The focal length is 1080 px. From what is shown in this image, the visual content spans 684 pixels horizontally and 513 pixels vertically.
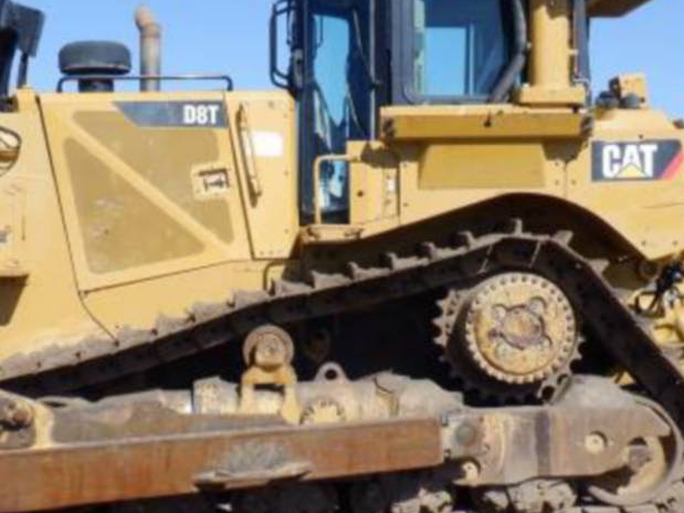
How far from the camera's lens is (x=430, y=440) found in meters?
5.42

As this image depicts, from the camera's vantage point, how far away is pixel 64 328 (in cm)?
588

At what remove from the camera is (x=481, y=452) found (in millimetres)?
5625

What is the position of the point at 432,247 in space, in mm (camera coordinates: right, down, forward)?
(455, -43, 5555)

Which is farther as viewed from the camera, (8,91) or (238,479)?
(8,91)

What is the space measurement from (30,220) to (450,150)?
2318mm

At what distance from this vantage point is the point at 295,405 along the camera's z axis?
544 cm

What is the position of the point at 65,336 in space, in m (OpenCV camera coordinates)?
(-1.53, 0.44, 5.88)

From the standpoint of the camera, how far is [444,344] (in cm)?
570

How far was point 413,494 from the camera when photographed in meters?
5.74

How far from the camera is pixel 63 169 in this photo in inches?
234

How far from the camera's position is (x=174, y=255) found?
595cm

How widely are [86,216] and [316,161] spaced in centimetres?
131

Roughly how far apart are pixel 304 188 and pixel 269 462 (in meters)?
1.66

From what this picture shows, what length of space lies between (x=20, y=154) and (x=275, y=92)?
56.9 inches

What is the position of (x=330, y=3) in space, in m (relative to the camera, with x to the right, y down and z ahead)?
(-0.07, -1.44, 6.33)

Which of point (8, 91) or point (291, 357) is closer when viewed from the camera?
point (291, 357)

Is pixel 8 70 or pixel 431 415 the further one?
pixel 8 70

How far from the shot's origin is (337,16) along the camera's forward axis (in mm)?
6319

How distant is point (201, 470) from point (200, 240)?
53.1 inches

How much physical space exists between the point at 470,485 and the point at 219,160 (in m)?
2.23
